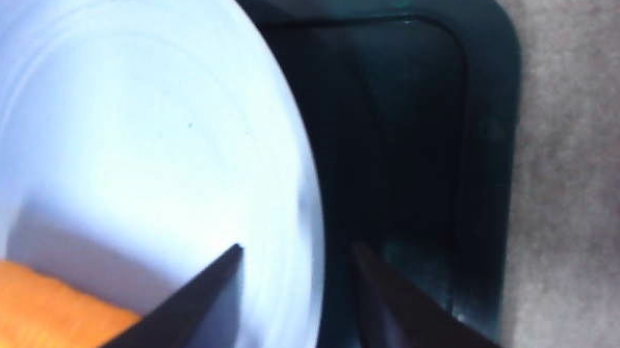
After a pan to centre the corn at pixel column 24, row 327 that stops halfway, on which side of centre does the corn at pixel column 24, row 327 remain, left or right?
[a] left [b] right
a
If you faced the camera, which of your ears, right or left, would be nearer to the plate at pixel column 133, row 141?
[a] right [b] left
a
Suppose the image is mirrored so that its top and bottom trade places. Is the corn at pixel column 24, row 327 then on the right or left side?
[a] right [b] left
b
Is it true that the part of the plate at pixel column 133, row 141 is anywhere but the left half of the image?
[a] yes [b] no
b
